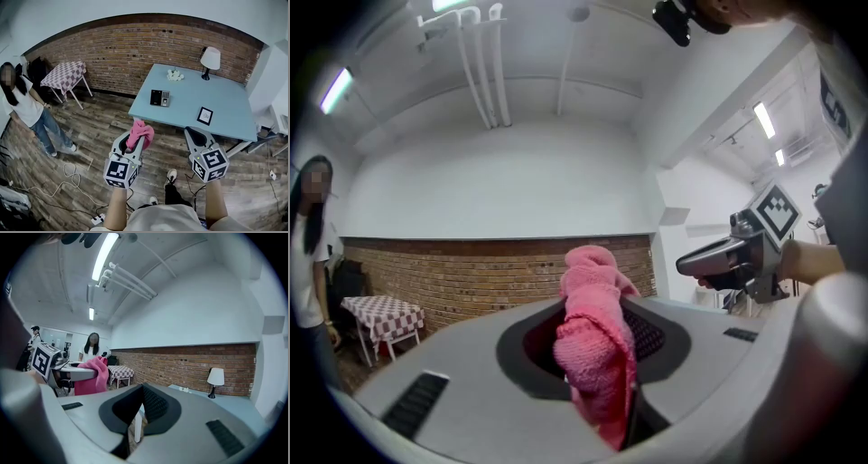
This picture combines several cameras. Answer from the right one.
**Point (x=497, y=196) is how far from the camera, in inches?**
Estimated at 40.5 in.

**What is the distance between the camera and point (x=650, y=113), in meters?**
Point (x=650, y=113) sits about 1.235 m away.

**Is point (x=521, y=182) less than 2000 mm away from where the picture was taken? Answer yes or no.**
yes

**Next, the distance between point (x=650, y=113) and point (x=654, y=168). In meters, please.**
approx 0.755 m

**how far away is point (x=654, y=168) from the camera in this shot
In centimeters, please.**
About 125.4 cm.

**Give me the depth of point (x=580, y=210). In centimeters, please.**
Point (x=580, y=210) sits about 116.9 cm away.

